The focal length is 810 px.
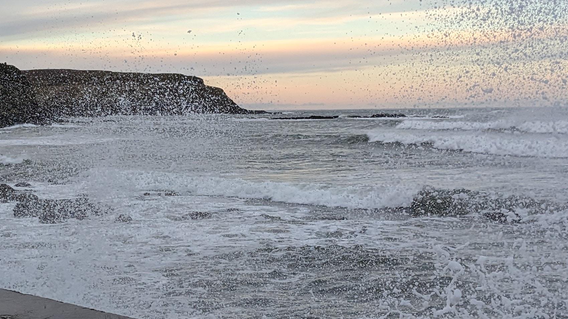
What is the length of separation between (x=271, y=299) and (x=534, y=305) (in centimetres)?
170

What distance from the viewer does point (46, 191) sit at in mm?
12688

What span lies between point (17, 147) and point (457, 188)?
19.5 metres

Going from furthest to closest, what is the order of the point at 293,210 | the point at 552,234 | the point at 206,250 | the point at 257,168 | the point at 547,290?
the point at 257,168 → the point at 293,210 → the point at 552,234 → the point at 206,250 → the point at 547,290

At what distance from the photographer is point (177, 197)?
1218cm

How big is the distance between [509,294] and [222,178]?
30.5ft

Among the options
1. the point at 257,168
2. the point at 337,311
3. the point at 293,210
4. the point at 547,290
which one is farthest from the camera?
the point at 257,168

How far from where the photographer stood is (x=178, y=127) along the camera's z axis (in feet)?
136

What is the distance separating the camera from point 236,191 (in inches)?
519

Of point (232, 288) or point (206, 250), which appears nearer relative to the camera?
point (232, 288)

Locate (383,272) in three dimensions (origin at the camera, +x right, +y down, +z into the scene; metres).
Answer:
(0.77, 0.90, 6.61)

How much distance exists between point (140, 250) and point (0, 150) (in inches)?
811

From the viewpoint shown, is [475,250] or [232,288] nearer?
[232,288]

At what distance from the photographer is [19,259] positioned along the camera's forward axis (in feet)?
21.5

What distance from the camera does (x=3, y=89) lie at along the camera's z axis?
70.7 m

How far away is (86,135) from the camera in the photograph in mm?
36614

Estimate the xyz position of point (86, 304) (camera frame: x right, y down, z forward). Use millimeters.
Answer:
(-1257, 931, 5038)

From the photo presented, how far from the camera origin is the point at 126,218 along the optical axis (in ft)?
31.0

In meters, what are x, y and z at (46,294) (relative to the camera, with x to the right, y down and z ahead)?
(-1.60, 0.91, 5.30)

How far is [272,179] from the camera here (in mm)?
15713

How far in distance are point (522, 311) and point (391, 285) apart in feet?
3.32

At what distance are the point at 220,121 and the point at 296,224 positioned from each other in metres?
70.3

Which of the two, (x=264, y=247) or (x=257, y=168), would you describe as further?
(x=257, y=168)
